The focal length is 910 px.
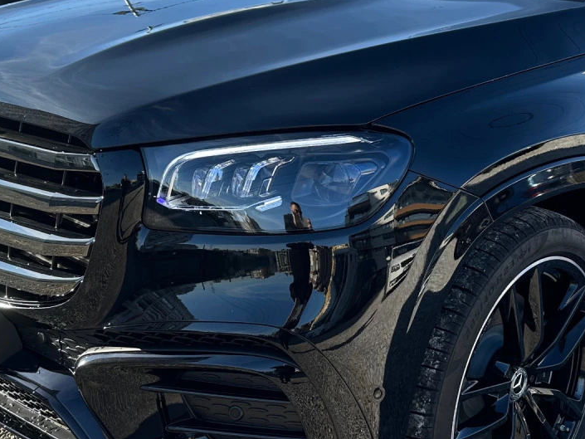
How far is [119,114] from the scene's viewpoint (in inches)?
74.7

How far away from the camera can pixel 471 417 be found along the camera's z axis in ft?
7.16

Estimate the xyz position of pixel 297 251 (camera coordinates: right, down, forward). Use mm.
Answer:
(11, 61, 1797)

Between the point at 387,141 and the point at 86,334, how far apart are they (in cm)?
75

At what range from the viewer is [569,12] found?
2386 millimetres

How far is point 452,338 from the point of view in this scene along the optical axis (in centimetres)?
193

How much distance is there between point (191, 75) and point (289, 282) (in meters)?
0.52

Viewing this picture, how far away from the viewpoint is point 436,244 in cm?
188

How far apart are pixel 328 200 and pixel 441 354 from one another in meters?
0.43

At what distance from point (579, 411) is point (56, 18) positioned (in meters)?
1.78

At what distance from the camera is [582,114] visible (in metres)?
2.24

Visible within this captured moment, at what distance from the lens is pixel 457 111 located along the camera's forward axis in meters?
1.97

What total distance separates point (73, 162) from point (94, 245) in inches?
6.9

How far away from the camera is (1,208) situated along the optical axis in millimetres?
2089

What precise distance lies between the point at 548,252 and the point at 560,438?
0.58 metres

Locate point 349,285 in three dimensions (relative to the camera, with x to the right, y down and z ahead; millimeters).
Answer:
(114, 128, 1801)

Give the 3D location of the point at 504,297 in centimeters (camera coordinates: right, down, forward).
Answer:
(50, 18, 213)

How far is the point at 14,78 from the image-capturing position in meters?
2.12

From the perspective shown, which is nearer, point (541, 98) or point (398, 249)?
point (398, 249)
